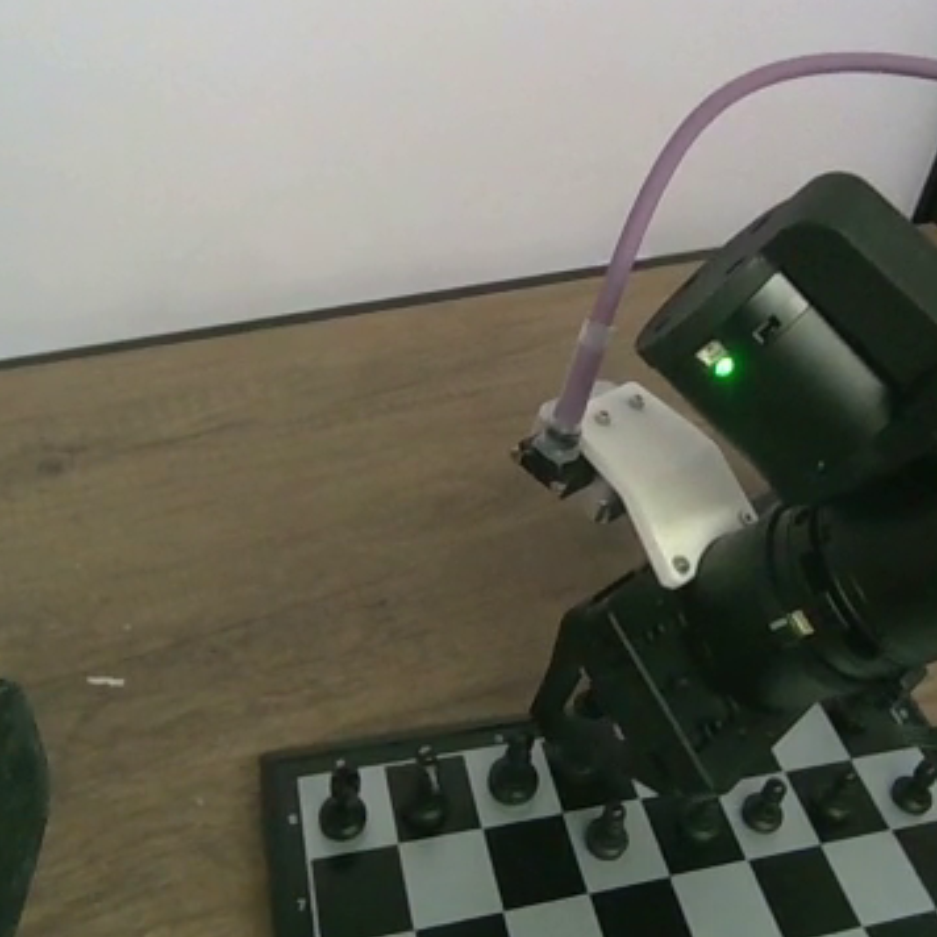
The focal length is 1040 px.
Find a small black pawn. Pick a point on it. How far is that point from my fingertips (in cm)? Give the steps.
Where the fingertips would meet: at (519, 740), depth ≈ 9.5 cm
Small black pawn: at (511, 777), depth ≈ 39.0 cm
Forward = object depth - fingertip depth = 39.0 - 9.5 = 29.5 cm
Right of the fingertips ≈ -0.1 cm
Down from the fingertips ≈ 12.2 cm
Distance = sqrt(forward^2 + right^2 + down^2) = sqrt(29.5^2 + (-0.1)^2 + 12.2^2) = 31.9 cm
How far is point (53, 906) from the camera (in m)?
0.356
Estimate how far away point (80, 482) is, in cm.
52.5
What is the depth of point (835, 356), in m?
0.246
